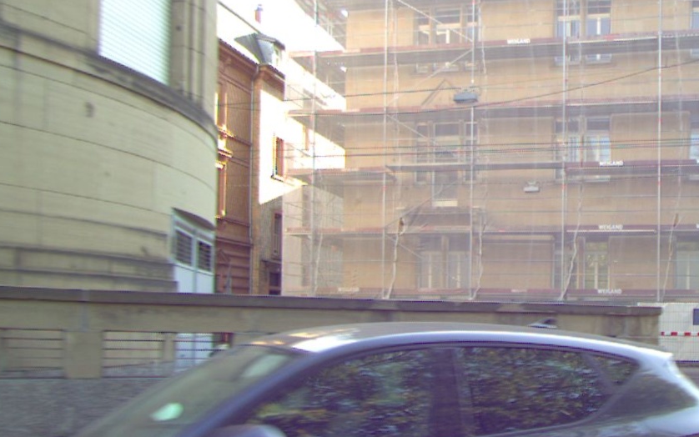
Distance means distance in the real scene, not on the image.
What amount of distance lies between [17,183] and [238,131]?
30700 millimetres

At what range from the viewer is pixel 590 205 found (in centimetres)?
2606

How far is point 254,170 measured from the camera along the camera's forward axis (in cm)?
3925

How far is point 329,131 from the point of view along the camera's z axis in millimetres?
29364

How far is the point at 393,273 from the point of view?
29.7m

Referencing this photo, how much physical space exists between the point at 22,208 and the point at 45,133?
775 mm

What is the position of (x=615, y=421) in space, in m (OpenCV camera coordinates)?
(1.15, 0.84, 3.39)

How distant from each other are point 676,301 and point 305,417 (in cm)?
2247

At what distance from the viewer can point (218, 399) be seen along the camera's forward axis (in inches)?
112

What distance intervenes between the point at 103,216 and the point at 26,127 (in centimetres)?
118

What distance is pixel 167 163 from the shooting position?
404 inches

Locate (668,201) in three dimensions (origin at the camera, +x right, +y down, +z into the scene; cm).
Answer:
(1075, -61, 2667)

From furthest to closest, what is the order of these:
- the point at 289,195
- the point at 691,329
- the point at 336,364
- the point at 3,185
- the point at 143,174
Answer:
the point at 289,195 > the point at 691,329 > the point at 143,174 > the point at 3,185 > the point at 336,364

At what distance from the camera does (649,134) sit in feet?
89.1

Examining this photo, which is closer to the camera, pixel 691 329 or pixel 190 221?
pixel 190 221

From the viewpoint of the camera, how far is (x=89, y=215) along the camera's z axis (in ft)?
29.4

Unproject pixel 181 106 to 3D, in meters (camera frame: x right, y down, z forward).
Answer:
(-2.00, -1.29, 10.64)

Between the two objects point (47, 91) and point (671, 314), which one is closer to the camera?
point (47, 91)

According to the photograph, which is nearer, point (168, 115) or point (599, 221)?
point (168, 115)

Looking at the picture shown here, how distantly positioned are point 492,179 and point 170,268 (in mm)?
19872

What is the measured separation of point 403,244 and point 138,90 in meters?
20.6

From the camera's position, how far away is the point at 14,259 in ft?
26.9

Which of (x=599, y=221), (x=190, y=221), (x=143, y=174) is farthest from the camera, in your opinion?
(x=599, y=221)
